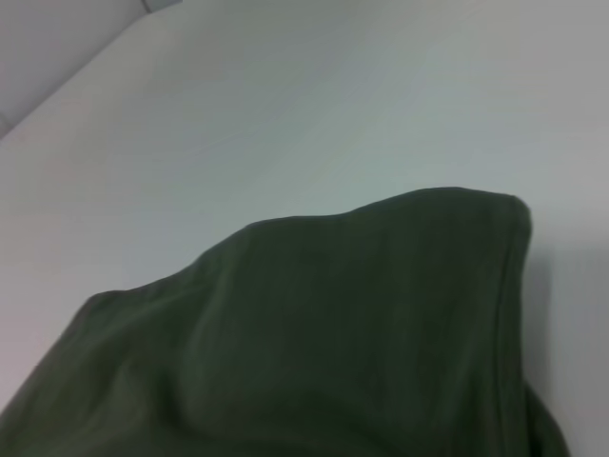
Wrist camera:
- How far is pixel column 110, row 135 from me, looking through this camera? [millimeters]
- ~674 millimeters
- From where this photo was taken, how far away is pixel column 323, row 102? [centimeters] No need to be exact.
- ~49 centimeters
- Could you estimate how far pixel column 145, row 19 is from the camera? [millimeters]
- ~1124 millimeters
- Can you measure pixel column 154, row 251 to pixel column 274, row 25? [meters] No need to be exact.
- ~0.42 meters
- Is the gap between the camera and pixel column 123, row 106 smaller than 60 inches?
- yes
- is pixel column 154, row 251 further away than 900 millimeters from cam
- no
